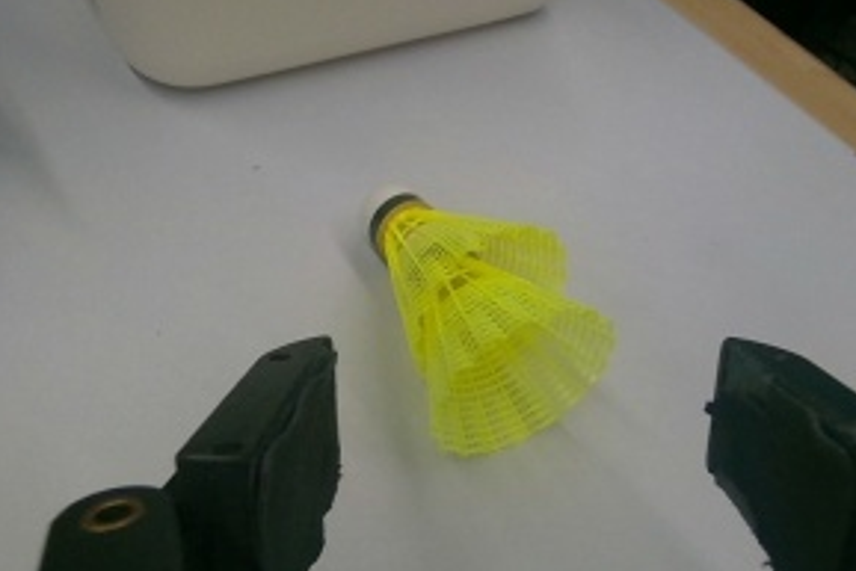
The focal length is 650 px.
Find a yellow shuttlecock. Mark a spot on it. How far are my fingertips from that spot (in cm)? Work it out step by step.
Where the fingertips would meet: pixel (520, 377), depth ≈ 11.2 cm
Yellow shuttlecock: pixel (469, 312), depth ≈ 19.3 cm
Ahead = object depth − fingertip depth = 19.3 − 11.2 = 8.1 cm
Right of the fingertips ≈ -0.9 cm
Down from the fingertips ≈ -1.5 cm
Total distance = √(ahead² + right² + down²) = √(8.1² + (-0.9)² + (-1.5)²) = 8.3 cm
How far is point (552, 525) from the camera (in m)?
0.212
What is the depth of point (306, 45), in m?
0.297
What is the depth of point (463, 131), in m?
0.308
